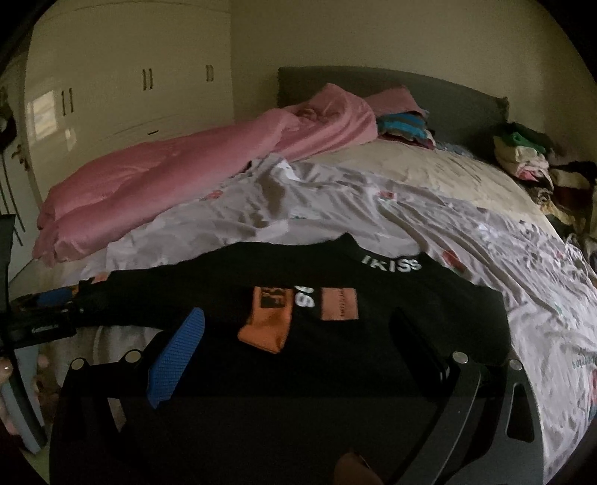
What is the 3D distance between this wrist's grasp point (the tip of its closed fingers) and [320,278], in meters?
0.16

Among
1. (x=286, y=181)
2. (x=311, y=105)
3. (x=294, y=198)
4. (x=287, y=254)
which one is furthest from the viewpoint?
(x=311, y=105)

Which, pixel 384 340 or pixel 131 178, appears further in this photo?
pixel 131 178

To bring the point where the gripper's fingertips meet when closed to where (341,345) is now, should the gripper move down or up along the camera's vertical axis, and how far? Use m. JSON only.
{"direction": "down", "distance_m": 0.064}

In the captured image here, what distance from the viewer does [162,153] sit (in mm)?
650

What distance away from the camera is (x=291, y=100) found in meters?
1.83

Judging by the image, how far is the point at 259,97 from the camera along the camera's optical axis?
6.945 ft

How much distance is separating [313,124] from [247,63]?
1.84m

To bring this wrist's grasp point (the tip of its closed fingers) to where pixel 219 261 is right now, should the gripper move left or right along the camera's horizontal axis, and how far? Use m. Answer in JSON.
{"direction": "left", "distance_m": 0.109}

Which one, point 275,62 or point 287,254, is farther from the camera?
point 275,62

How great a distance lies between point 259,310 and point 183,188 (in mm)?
406

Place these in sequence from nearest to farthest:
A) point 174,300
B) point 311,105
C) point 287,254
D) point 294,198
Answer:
point 174,300 < point 287,254 < point 294,198 < point 311,105

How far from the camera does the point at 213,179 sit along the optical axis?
0.57 meters

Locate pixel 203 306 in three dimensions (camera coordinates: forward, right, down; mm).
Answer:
(245, -109, 72)

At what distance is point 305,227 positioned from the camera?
1.276 feet

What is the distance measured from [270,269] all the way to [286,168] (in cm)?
41.7

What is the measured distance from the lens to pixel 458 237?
0.37m

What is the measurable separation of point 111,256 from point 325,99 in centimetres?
131.8

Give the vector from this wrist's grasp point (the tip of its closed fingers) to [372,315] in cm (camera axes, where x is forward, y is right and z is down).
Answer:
(11.0, 8.4, 4.3)

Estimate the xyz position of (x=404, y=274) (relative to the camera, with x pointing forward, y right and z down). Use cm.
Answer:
(28.9, 14.8, 4.1)

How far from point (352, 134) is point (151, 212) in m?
1.01

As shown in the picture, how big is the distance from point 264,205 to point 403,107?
1396 mm

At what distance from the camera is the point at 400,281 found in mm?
278

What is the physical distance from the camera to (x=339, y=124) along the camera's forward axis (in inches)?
38.80

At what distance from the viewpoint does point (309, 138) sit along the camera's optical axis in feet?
2.84

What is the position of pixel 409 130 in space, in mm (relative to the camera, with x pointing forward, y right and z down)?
(1263, 752, -764)

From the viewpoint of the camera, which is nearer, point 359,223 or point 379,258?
point 379,258
